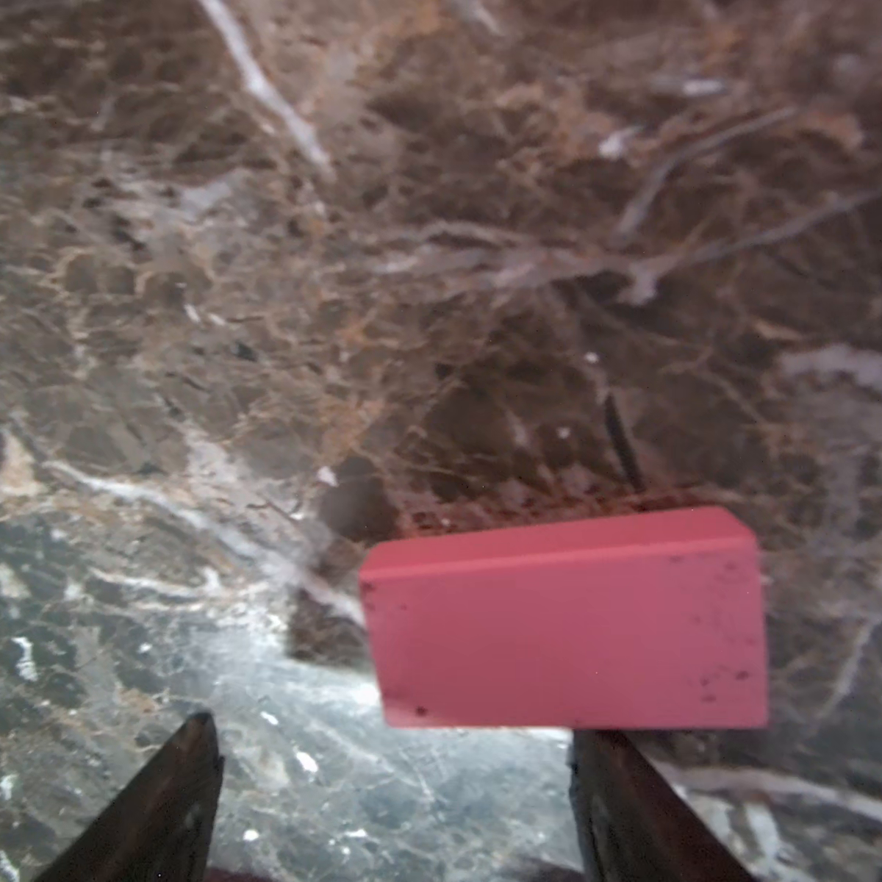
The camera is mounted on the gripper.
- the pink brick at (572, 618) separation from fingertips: 4 cm.
